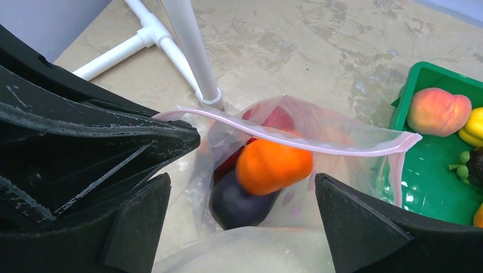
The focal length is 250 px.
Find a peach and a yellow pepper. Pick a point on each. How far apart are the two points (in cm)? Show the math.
Peach: pixel (439, 109), depth ≈ 35.2 cm
Yellow pepper: pixel (470, 133), depth ≈ 37.9 cm
Difference across the image ≈ 7.6 cm
Depth difference = 37.9 - 35.2 = 2.7 cm
Distance = √(difference across the image² + depth difference²) = √(7.6² + 2.7²) = 8.1 cm
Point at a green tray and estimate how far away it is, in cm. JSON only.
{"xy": [438, 197], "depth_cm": 38.0}
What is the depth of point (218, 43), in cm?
47.9
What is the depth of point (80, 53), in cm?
48.0
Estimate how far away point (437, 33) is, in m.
0.47
